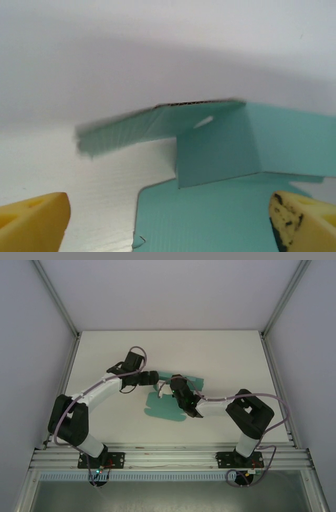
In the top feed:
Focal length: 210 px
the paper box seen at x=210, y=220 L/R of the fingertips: right
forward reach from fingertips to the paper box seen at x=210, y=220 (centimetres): 7.8
